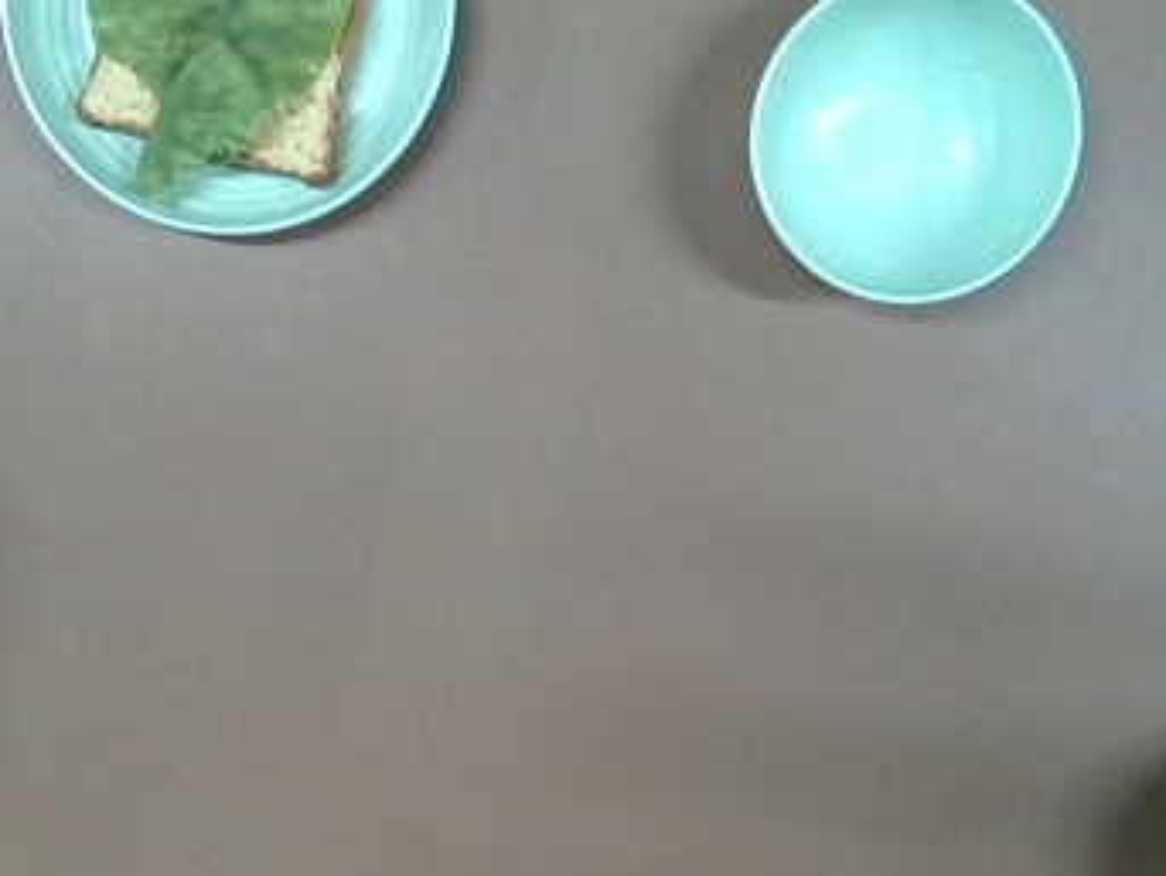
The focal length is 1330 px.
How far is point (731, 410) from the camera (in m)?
0.615
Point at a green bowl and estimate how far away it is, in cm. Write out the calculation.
Position in the image: (918, 107)
Edge pixels: (751, 134), (1079, 134)
Span in pixels = 1079 − 751 = 328 px
Real span ≈ 13.3 cm
Distance = focal length × real span ÷ span in pixels = 1330 × 13.3 ÷ 328 = 53.9 cm
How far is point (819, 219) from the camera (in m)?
0.580
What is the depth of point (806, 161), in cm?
57.8
